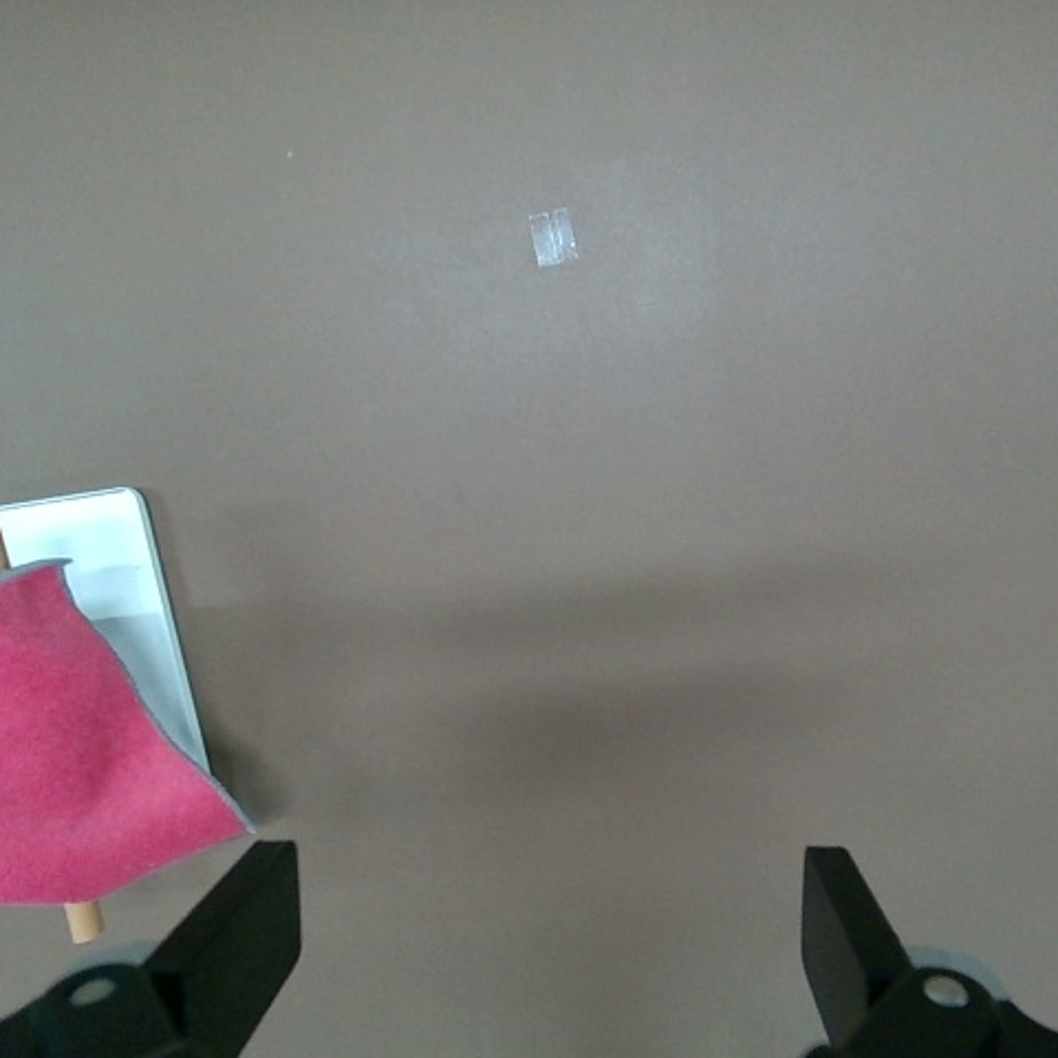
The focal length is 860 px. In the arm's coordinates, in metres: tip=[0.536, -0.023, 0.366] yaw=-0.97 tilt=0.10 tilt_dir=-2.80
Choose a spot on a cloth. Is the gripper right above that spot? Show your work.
Cloth: pixel (45, 792)
Going straight down, the gripper lands at: (607, 529)
Offset right in the picture ≈ -0.297 m
Offset up in the picture ≈ -0.115 m
Picture right, in the arm's axes = (cos(yaw), sin(yaw)) = (cos(-0.97), sin(-0.97)) = (0.565, -0.825)
Picture up, in the arm's axes = (-sin(yaw), cos(yaw)) = (0.825, 0.565)
Move = offset right * picture right + offset up * picture up = -0.297 * (0.565, -0.825) + (-0.115) * (0.825, 0.565) = (-0.263, 0.180) m
Target = tip + move = (0.536, -0.023) + (-0.263, 0.180) = (0.273, 0.157) m
Length of the move = sqrt((-0.263)^2 + 0.180^2) = 0.319 m
Lined up (within 0.02 m)? 0.319 >= 0.02, so no
